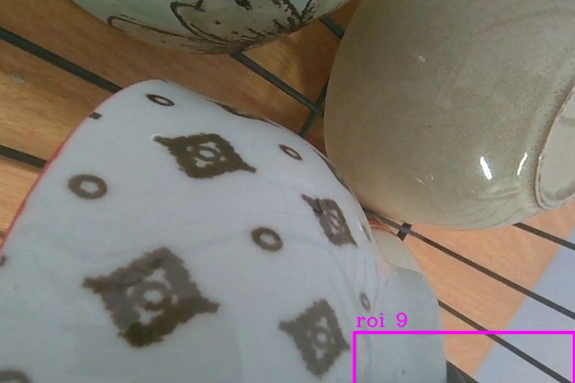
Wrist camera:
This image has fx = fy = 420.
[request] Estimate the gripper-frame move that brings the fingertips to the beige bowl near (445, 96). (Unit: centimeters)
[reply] right: 6.0; up: 4.8; forward: 5.5
